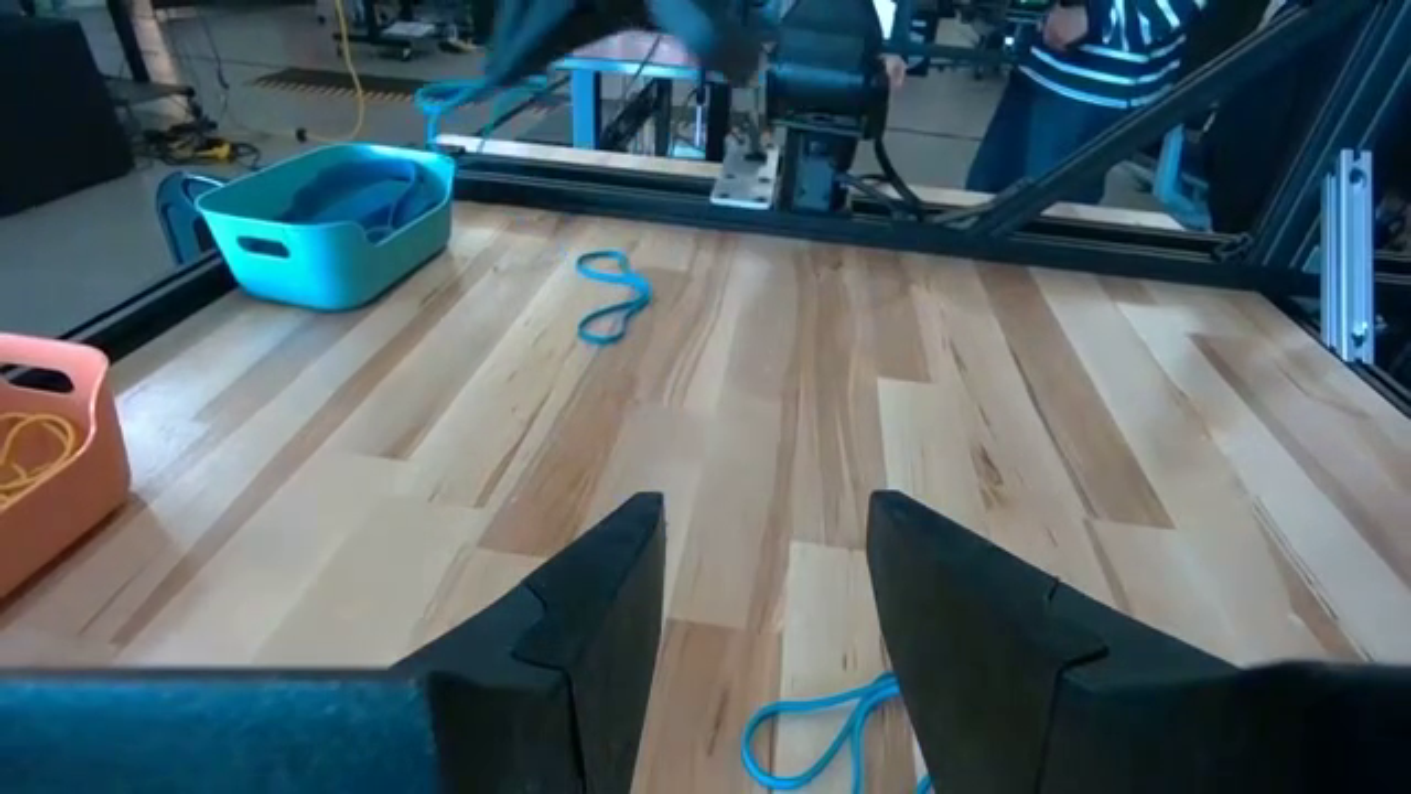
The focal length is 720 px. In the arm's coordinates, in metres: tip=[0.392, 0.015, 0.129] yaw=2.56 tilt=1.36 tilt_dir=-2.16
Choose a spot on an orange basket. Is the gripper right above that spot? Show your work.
Orange basket: at (56, 508)
Where the gripper would land: below the picture
Error right in the picture ≈ -0.242 m
Error up in the picture ≈ 0.114 m
Picture right, in the arm's axes = (cos(yaw), sin(yaw)) = (cos(2.56), sin(2.56)) = (-0.836, 0.549)
Picture up, in the arm's axes = (-sin(yaw), cos(yaw)) = (-0.549, -0.836)
Move = error right × picture right + error up × picture up = -0.242 × (-0.836, 0.549) + 0.114 × (-0.549, -0.836) = (0.140, -0.228) m
Target = tip + move = (0.392, 0.015) + (0.140, -0.228) = (0.532, -0.213) m
Length of the move = √(0.140² + (-0.228)²) = 0.268 m
Lined up (within 0.02 m)? 0.268 ≥ 0.02, so no
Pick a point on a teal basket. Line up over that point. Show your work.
Teal basket: at (316, 265)
Where the gripper would land: below the picture
Error right in the picture ≈ -0.233 m
Error up in the picture ≈ 0.305 m
Picture right, in the arm's axes = (cos(yaw), sin(yaw)) = (cos(2.56), sin(2.56)) = (-0.836, 0.549)
Picture up, in the arm's axes = (-sin(yaw), cos(yaw)) = (-0.549, -0.836)
Move = error right × picture right + error up × picture up = -0.233 × (-0.836, 0.549) + 0.305 × (-0.549, -0.836) = (0.027, -0.383) m
Target = tip + move = (0.392, 0.015) + (0.027, -0.383) = (0.419, -0.368) m
Length of the move = √(0.027² + (-0.383)²) = 0.384 m
Already lined up (within 0.02 m)? 0.384 ≥ 0.02, so no
